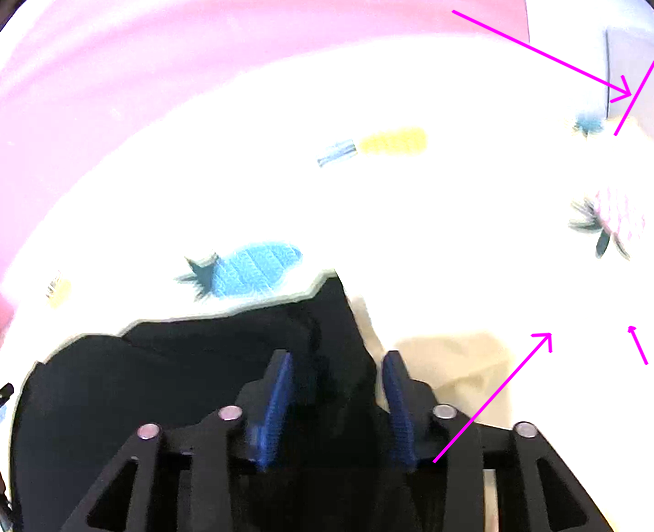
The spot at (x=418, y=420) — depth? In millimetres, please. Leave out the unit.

72

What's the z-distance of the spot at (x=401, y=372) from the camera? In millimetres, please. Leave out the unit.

97

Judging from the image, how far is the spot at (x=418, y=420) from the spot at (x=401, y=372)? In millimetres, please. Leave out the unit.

25

